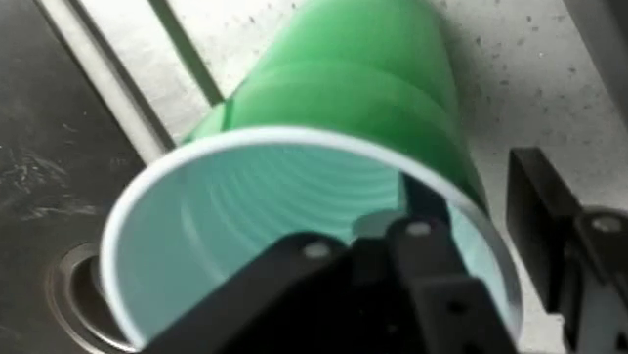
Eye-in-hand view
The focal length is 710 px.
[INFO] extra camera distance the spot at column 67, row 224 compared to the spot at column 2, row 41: 0.074 m
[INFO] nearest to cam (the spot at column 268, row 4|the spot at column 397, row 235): the spot at column 397, row 235
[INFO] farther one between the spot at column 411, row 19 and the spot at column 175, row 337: the spot at column 411, row 19
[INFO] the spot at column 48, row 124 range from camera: 0.465 m
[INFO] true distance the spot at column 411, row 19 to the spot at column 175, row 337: 0.145 m
